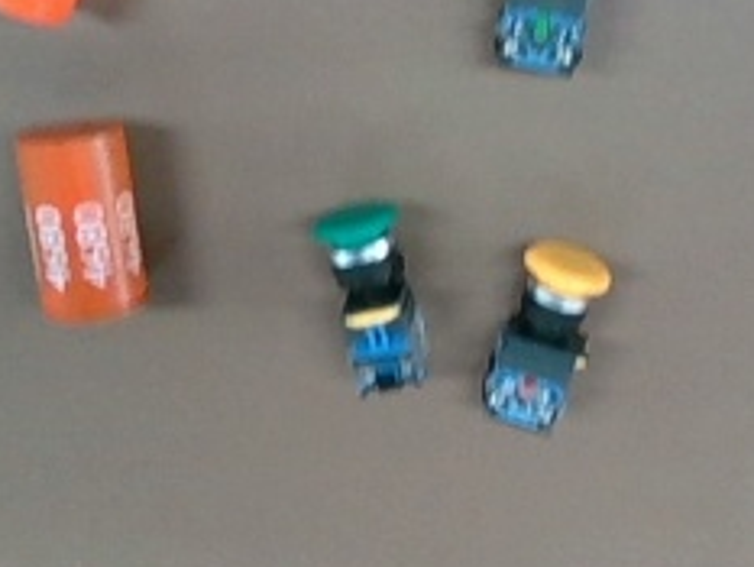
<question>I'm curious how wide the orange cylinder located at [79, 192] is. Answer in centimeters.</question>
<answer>4.5</answer>
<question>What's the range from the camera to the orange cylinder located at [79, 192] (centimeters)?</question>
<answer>52.0</answer>
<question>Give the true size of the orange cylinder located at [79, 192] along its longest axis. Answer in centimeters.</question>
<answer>8.5</answer>
